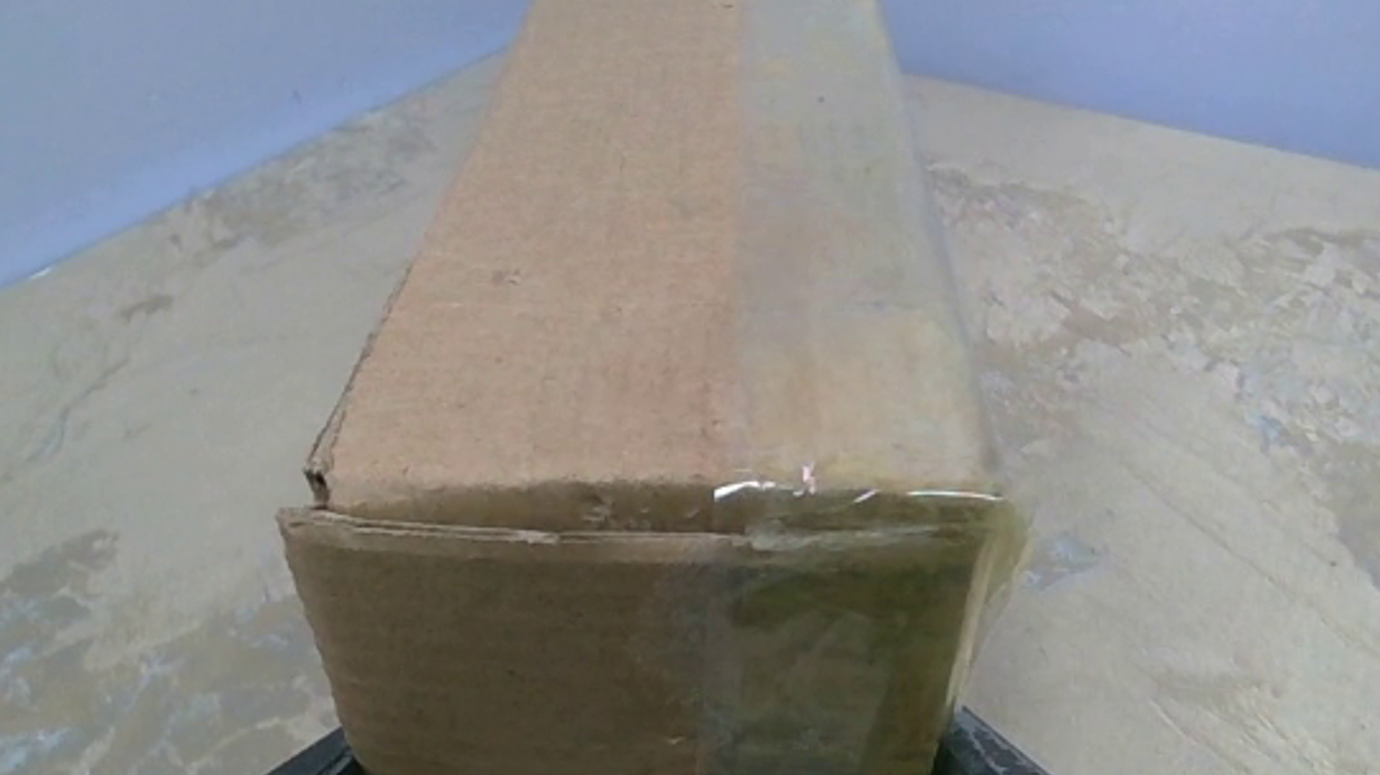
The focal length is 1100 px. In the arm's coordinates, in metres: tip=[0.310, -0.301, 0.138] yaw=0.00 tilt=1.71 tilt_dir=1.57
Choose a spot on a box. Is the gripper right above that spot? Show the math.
Box: pixel (651, 541)
Going straight down, the gripper lands at: (667, 712)
Offset right in the picture ≈ 0.003 m
Offset up in the picture ≈ -0.027 m, after correcting for the viewing angle (in raw pixels, the point is above the landing spot)
Picture right, in the arm's axes = (cos(yaw), sin(yaw)) = (cos(0.00), sin(0.00)) = (1.000, 0.000)
Picture up, in the arm's axes = (-sin(yaw), cos(yaw)) = (0.000, 1.000)
Move = offset right × picture right + offset up × picture up = 0.003 × (1.000, 0.000) + (-0.027) × (0.000, 1.000) = (0.003, -0.027) m
New position = tip + move = (0.310, -0.301) + (0.003, -0.027) = (0.313, -0.328) m
Distance to move = √(0.003² + (-0.027)²) = 0.027 m
Lined up (within 0.02 m)? 0.027 ≥ 0.02, so no
